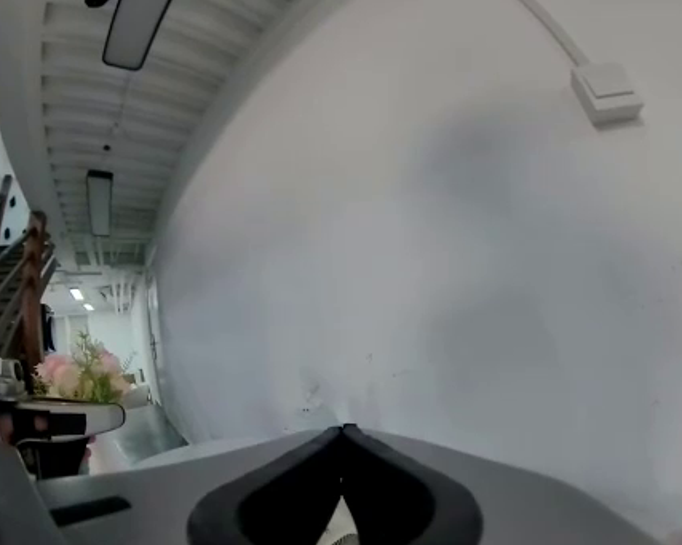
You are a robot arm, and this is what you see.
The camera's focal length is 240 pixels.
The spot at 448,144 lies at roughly 39.5 centimeters from the camera.
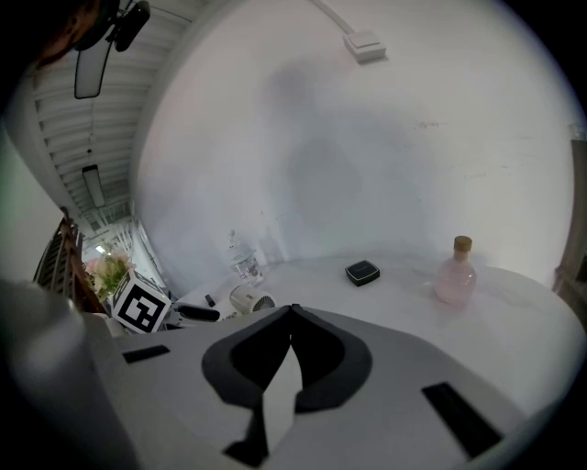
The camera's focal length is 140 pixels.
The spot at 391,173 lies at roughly 29.6 centimeters from the camera.
